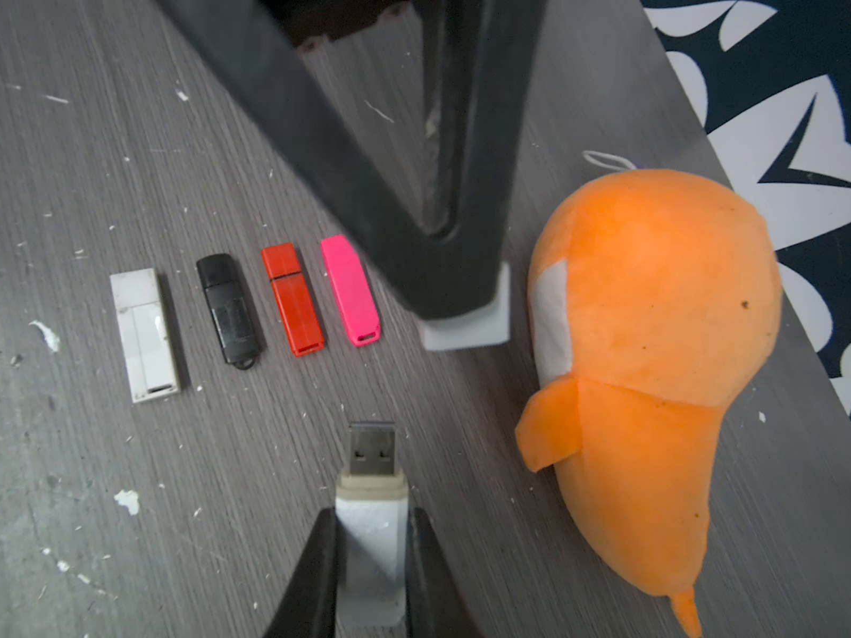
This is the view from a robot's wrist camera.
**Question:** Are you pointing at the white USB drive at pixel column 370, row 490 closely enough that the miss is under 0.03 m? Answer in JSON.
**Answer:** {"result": true}

